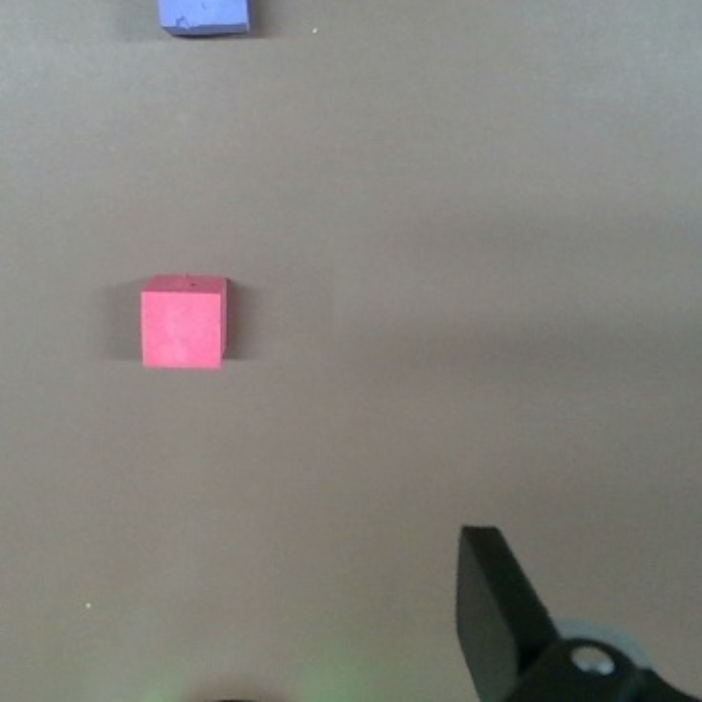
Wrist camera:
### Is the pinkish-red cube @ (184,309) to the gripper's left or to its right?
Left

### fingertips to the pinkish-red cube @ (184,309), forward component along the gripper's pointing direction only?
429 millimeters

